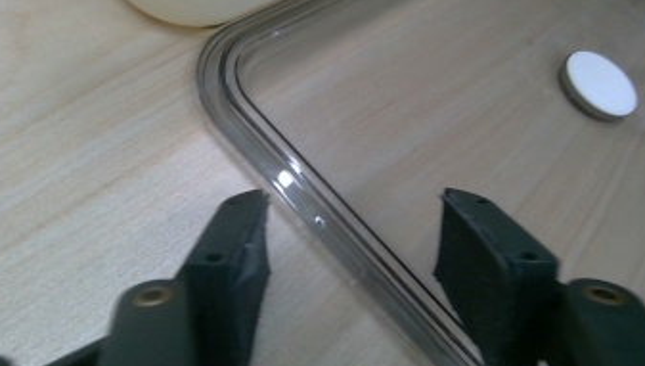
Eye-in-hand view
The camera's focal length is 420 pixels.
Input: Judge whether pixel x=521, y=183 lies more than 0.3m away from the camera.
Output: no
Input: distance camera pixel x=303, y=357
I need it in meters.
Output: around 0.105m
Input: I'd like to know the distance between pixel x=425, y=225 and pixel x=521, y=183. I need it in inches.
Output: around 1.9in
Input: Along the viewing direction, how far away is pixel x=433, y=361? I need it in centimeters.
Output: around 11.4cm
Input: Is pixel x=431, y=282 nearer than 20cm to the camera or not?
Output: yes
